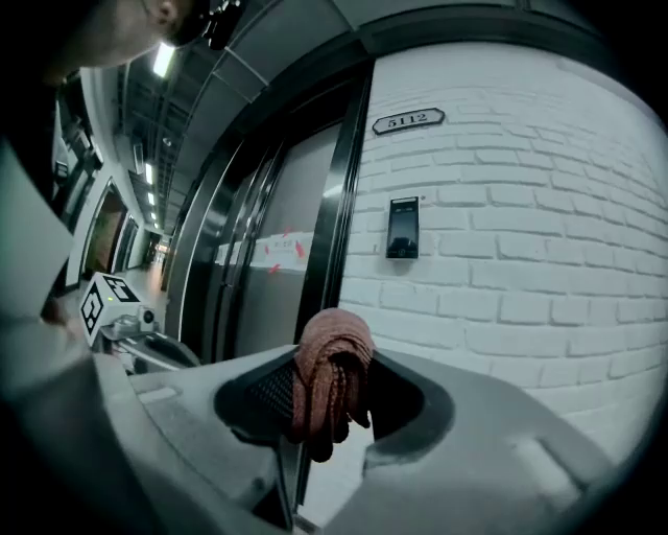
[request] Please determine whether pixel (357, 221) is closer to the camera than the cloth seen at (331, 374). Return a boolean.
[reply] False
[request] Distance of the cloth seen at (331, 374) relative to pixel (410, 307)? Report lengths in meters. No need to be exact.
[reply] I get 0.29 meters.
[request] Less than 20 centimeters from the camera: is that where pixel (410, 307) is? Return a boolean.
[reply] False
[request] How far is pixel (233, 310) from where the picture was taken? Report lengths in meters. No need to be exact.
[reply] The depth is 0.96 meters.
